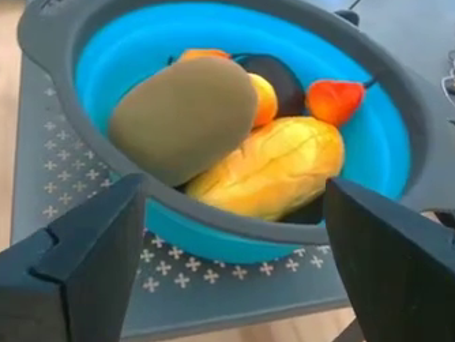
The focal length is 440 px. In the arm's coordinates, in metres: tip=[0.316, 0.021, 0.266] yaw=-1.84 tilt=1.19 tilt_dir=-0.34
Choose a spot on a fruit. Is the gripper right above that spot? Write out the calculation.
Fruit: pixel (233, 134)
Going straight down, the gripper lands: below the picture
Error right in the picture: about 0.012 m
Error up in the picture: about 0.070 m
Picture right, in the arm's axes = (cos(yaw), sin(yaw)) = (cos(-1.84), sin(-1.84)) = (-0.266, -0.964)
Picture up, in the arm's axes = (-sin(yaw), cos(yaw)) = (0.964, -0.266)
Move = error right * picture right + error up * picture up = 0.012 * (-0.266, -0.964) + 0.070 * (0.964, -0.266) = (0.064, -0.030) m
Goal = tip + move = (0.316, 0.021) + (0.064, -0.030) = (0.380, -0.009) m
Distance to move = sqrt(0.064^2 + (-0.030)^2) = 0.071 m
Lined up (within 0.02 m)? 0.071 >= 0.02, so no
